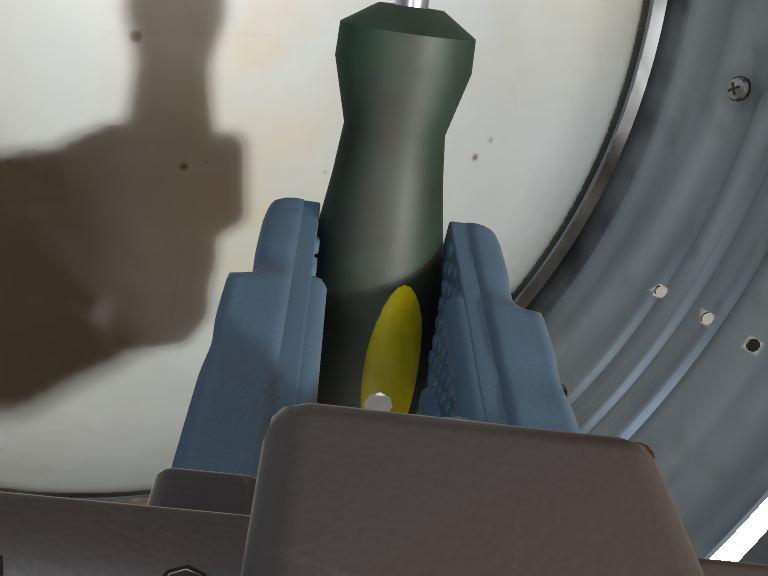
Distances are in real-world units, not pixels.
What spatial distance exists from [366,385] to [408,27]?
0.067 metres

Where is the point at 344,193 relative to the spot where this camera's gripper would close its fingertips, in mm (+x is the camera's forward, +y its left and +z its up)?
(-21, 5, 13)

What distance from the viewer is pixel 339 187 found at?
138mm

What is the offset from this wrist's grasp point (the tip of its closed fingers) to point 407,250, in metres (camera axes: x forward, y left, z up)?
(-0.021, -0.006, 0.002)

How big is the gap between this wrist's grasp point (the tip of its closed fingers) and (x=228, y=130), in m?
0.098

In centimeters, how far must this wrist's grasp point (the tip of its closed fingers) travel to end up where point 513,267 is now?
17.7

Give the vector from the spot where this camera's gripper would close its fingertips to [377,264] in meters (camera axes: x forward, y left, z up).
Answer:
(-0.021, -0.001, 0.000)

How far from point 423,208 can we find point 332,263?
2.0 centimetres

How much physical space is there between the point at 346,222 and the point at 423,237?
0.59 inches

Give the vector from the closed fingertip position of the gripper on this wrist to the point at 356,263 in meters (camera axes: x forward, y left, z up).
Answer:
(-0.021, 0.003, 0.000)

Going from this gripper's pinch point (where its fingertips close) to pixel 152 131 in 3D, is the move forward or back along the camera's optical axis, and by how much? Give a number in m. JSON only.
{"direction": "forward", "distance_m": 0.061}

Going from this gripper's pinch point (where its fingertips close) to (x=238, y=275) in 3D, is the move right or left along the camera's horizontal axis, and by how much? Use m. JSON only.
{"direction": "left", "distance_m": 0.022}

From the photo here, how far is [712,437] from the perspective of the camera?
25.7cm

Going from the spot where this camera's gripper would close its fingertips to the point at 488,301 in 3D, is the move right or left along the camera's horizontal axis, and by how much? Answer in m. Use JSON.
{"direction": "right", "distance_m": 0.020}

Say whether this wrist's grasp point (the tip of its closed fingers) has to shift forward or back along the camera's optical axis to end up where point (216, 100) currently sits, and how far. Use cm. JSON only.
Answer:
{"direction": "forward", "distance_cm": 6.7}

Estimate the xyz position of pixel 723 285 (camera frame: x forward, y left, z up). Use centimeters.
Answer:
(27.2, -12.7, 0.1)

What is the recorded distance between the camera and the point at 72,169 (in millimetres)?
213

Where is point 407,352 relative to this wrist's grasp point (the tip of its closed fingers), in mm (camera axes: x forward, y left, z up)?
(-14, -7, -18)

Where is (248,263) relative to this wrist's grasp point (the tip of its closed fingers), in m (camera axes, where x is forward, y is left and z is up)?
(0.098, 0.046, 0.004)

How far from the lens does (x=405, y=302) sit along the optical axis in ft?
0.459
